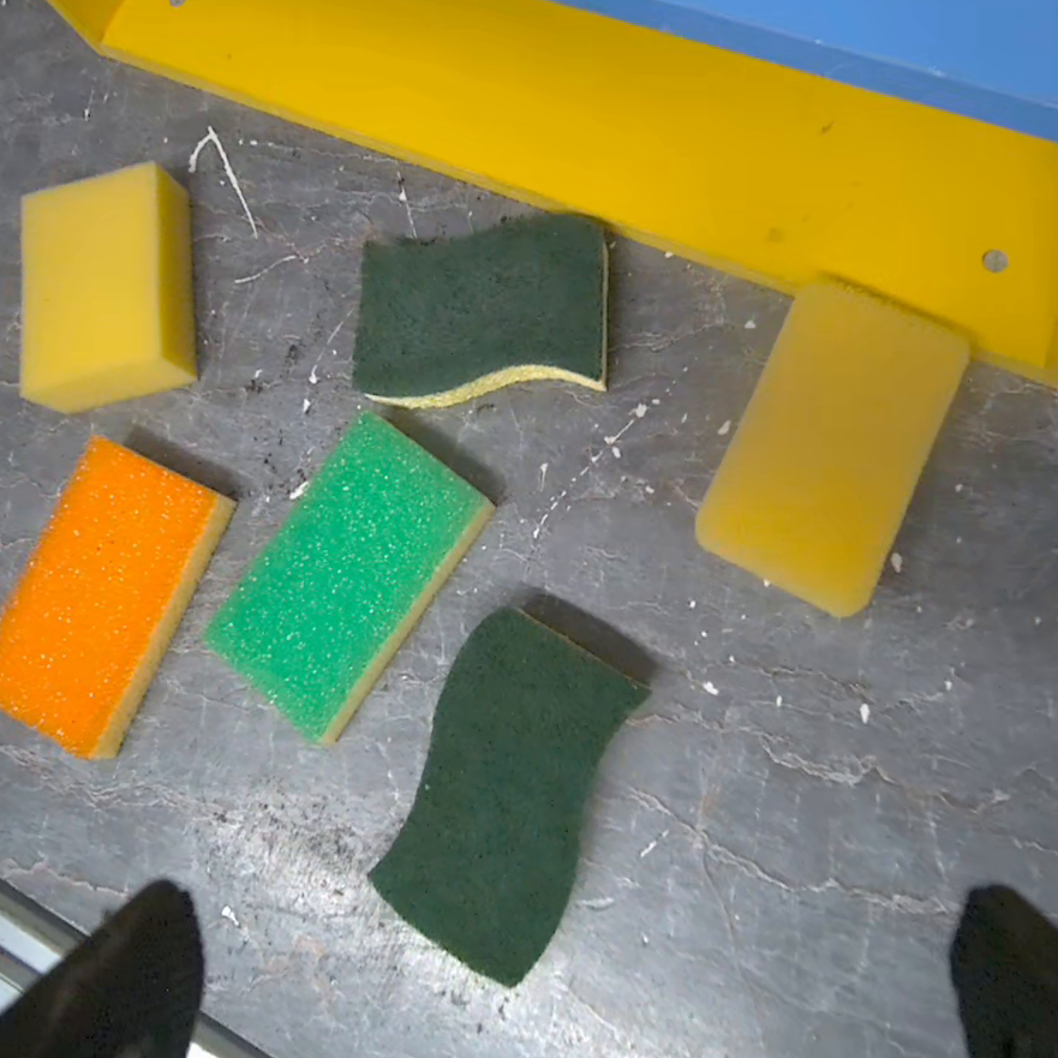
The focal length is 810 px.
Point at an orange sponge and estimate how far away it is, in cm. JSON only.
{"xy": [82, 634], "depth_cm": 34.5}
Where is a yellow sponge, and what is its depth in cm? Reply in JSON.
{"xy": [842, 419], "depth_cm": 31.3}
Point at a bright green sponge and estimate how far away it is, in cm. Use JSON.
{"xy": [330, 599], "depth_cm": 33.2}
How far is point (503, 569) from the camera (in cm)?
34.5
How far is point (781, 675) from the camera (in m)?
0.320
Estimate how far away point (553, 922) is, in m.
0.293
